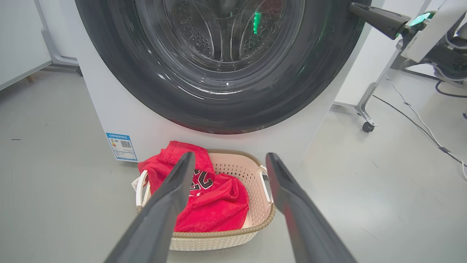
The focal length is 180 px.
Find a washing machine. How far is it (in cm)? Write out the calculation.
Location: (214, 74)
Opposite edges: (86, 85), (341, 85)
Size in pixels = 341 - 86 = 255 px
Real size ≈ 59.2 cm
Distance = focal length · real size / size in pixels = 180 · 59.2 / 255 = 41.8 cm
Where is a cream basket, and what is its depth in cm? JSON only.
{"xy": [237, 163], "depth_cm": 52.2}
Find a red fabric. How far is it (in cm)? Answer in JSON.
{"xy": [214, 212], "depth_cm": 43.4}
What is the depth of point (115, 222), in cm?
45.0
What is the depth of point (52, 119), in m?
0.706
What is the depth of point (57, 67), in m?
1.040
